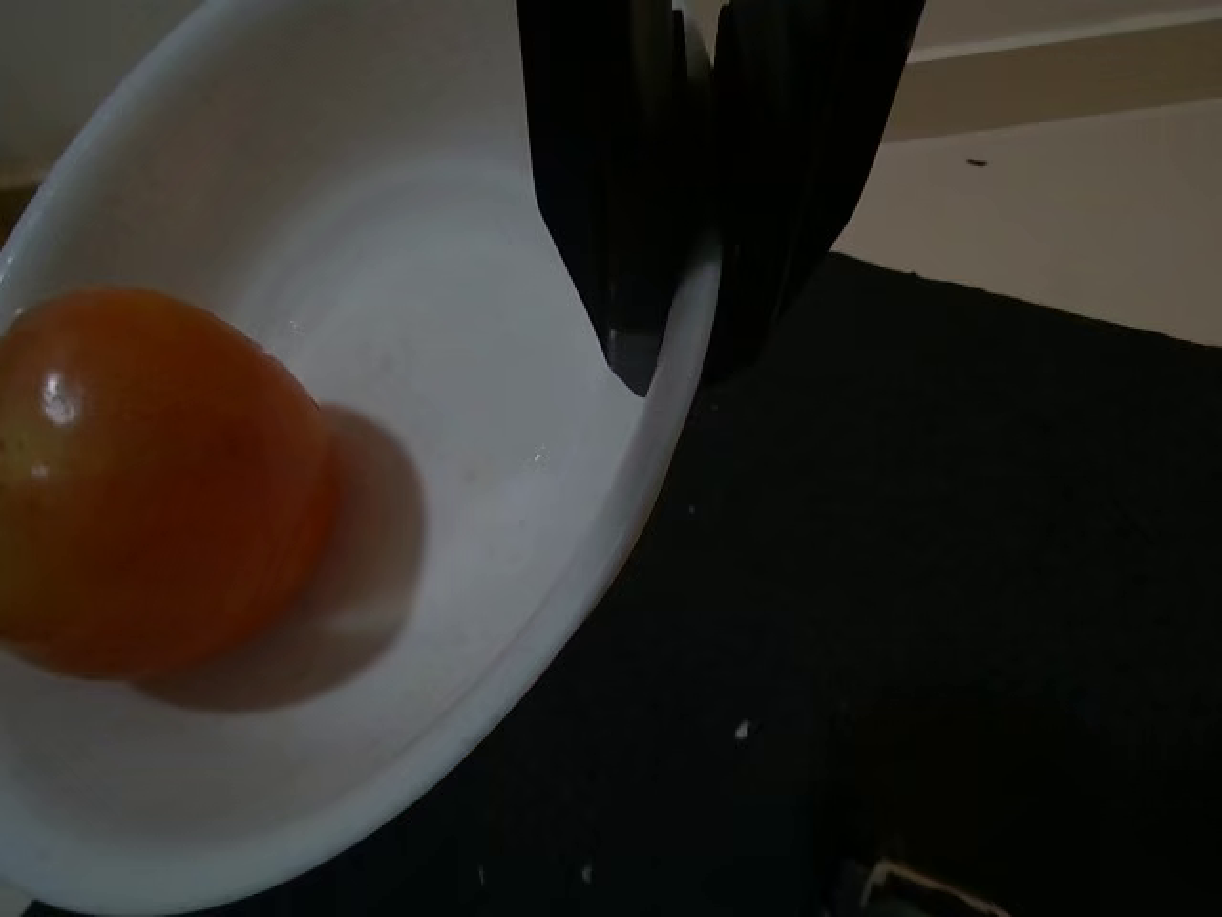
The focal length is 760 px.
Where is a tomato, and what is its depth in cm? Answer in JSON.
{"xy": [172, 488], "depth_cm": 11.3}
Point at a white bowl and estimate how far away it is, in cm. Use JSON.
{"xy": [308, 170], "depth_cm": 16.4}
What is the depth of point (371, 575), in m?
0.14
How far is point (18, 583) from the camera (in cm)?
10.7
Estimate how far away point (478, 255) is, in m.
0.15
